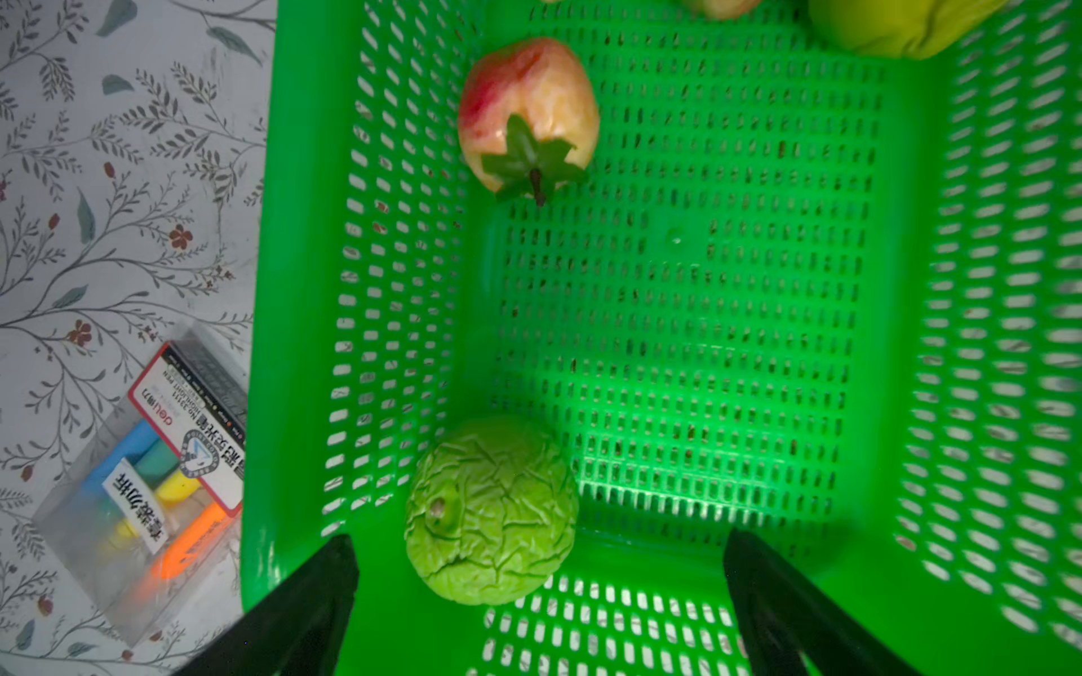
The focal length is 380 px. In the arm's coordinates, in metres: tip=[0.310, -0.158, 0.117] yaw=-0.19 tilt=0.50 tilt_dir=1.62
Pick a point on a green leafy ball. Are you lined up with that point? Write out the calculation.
Green leafy ball: pixel (491, 508)
Going straight down, the gripper lands at: (555, 479)
Error right in the picture ≈ -0.021 m
Error up in the picture ≈ -0.005 m
Picture right, in the arm's axes = (cos(yaw), sin(yaw)) = (cos(-0.19), sin(-0.19)) = (0.982, -0.189)
Picture up, in the arm's axes = (-sin(yaw), cos(yaw)) = (0.189, 0.982)
Move = error right × picture right + error up × picture up = -0.021 × (0.982, -0.189) + (-0.005) × (0.189, 0.982) = (-0.022, -0.001) m
Goal = tip + move = (0.310, -0.158) + (-0.022, -0.001) = (0.288, -0.159) m
Length of the move = √((-0.022)² + (-0.001)²) = 0.022 m
Lined up (within 0.02 m)? 0.022 ≥ 0.02, so no
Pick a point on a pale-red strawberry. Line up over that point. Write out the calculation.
Pale-red strawberry: pixel (527, 111)
Going straight down, the gripper lands at: (555, 479)
Error right in the picture ≈ -0.010 m
Error up in the picture ≈ 0.133 m
Picture right, in the arm's axes = (cos(yaw), sin(yaw)) = (cos(-0.19), sin(-0.19)) = (0.982, -0.189)
Picture up, in the arm's axes = (-sin(yaw), cos(yaw)) = (0.189, 0.982)
Move = error right × picture right + error up × picture up = -0.010 × (0.982, -0.189) + 0.133 × (0.189, 0.982) = (0.015, 0.132) m
Goal = tip + move = (0.310, -0.158) + (0.015, 0.132) = (0.325, -0.026) m
Length of the move = √(0.015² + 0.132²) = 0.133 m
Lined up to begin with (within 0.02 m)? 0.133 ≥ 0.02, so no
